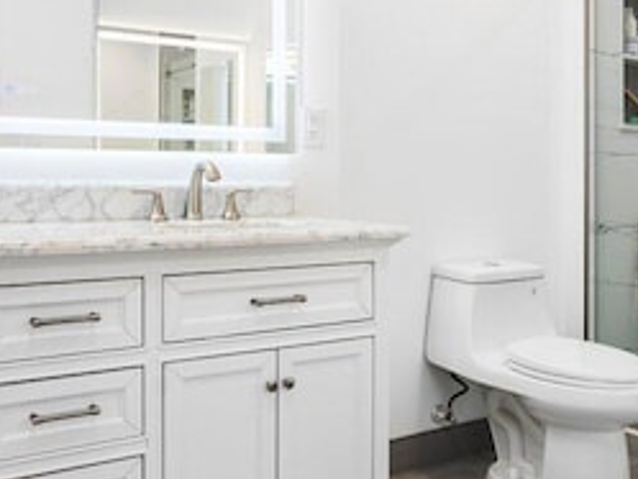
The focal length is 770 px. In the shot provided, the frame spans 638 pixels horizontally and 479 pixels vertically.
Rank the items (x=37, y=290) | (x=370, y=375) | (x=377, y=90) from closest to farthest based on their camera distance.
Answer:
(x=37, y=290) → (x=370, y=375) → (x=377, y=90)

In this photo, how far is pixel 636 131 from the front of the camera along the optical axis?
3.01m

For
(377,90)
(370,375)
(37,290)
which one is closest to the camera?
(37,290)

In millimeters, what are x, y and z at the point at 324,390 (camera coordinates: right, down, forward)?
(18, 342, 1859)

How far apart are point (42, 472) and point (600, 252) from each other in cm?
226

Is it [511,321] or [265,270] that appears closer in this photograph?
[265,270]

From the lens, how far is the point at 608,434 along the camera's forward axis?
2312 millimetres

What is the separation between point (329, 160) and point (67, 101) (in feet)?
2.60

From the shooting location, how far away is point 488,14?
2798mm

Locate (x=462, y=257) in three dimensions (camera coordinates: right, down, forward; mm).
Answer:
(531, 56, 2819)

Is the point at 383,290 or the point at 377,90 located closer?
the point at 383,290

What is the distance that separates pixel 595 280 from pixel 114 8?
209cm

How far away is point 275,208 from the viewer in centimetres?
232

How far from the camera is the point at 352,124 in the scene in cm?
252

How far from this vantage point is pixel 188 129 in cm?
222

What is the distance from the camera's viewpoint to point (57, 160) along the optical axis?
204cm

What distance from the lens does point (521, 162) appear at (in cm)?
294

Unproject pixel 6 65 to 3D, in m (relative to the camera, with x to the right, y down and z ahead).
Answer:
(-0.79, -0.45, 1.97)

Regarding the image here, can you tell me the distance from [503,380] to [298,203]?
85cm

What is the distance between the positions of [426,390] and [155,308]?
143 centimetres

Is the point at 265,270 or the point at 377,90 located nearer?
the point at 265,270

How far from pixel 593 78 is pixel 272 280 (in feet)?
6.03

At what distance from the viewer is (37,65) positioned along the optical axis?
2.01 meters
